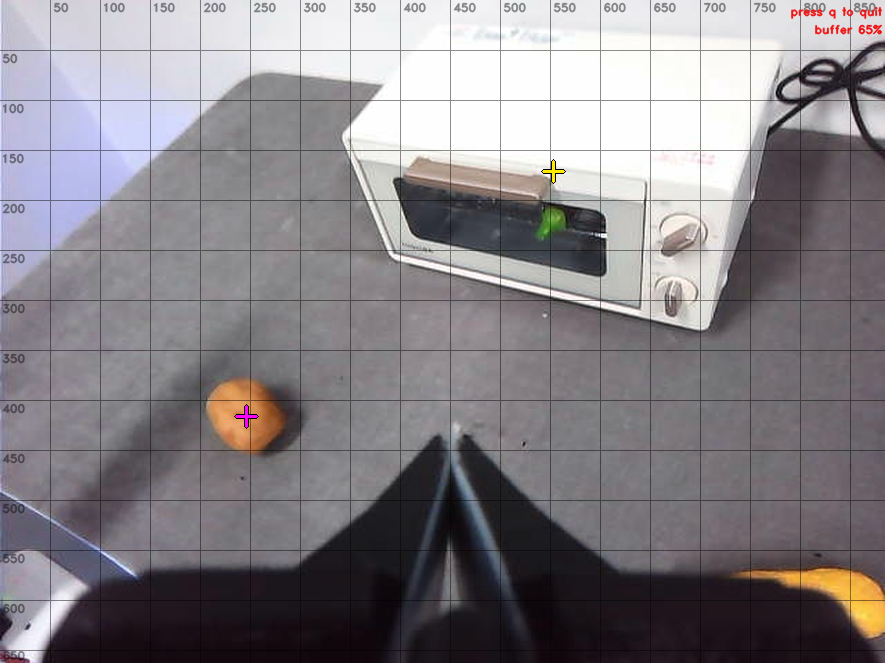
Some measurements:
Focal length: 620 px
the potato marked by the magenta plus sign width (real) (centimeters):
8.2
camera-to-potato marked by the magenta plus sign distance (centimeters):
60.1
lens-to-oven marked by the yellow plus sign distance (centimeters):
52.3
